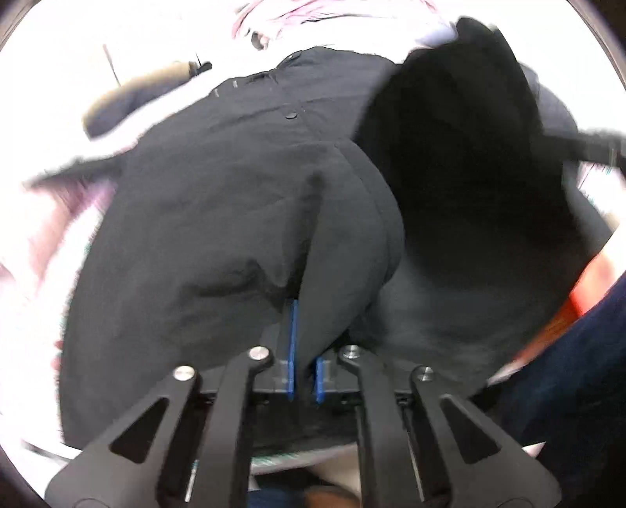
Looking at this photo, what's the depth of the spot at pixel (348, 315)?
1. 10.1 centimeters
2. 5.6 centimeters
1.

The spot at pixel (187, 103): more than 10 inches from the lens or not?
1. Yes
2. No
1.

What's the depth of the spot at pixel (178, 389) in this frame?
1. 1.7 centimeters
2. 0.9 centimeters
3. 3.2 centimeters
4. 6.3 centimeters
4.

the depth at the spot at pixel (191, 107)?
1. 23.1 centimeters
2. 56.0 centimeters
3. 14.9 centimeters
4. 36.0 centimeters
4.

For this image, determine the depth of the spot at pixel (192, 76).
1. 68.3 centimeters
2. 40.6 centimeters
1.

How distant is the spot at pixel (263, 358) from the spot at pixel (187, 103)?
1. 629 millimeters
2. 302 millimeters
1.

